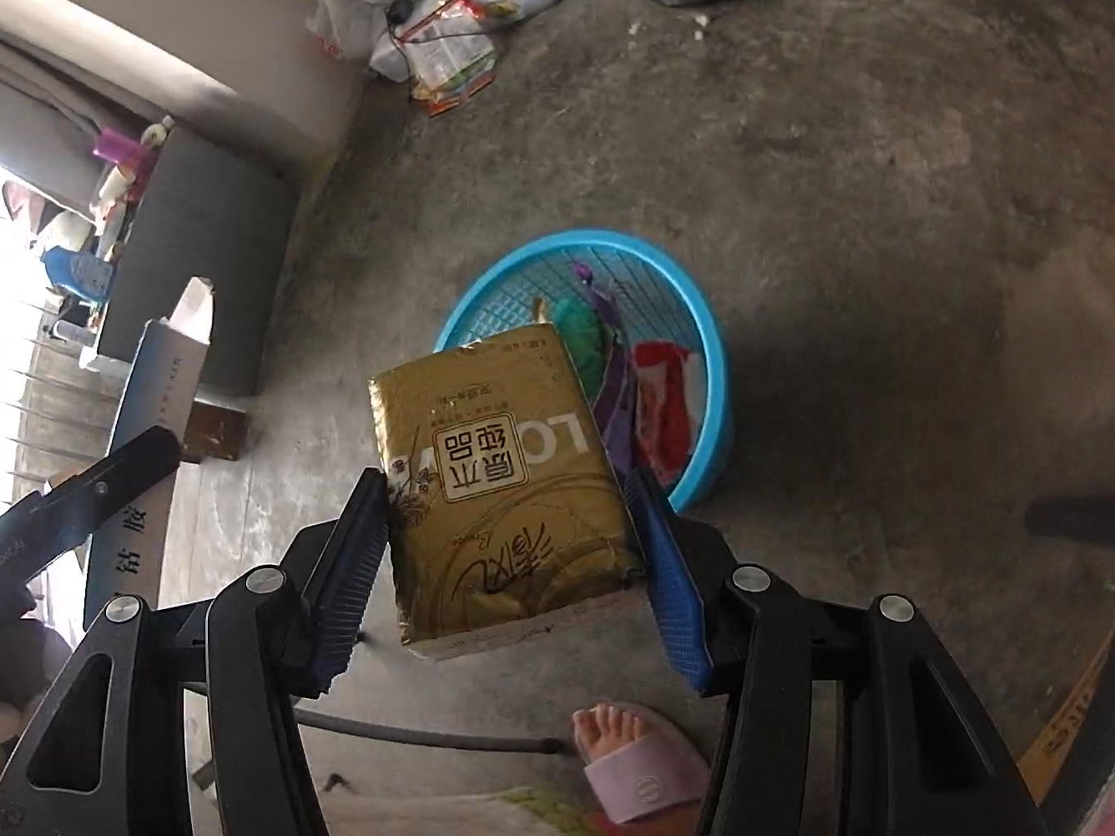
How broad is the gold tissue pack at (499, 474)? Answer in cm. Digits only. 4.8
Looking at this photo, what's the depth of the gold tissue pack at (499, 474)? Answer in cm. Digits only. 10.5
